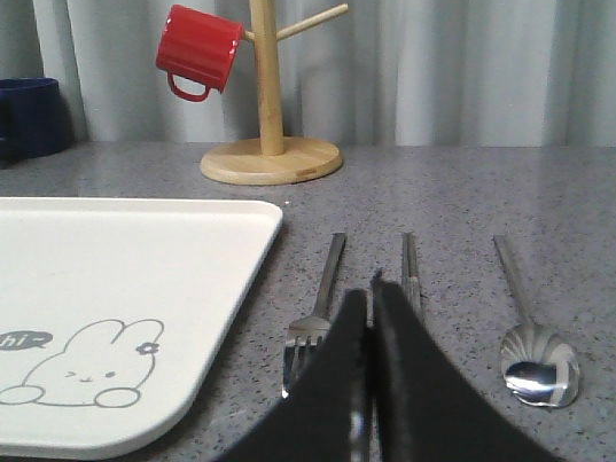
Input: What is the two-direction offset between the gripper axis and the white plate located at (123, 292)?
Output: It's 6 in left and 5 in down.
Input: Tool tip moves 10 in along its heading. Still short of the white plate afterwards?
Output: no
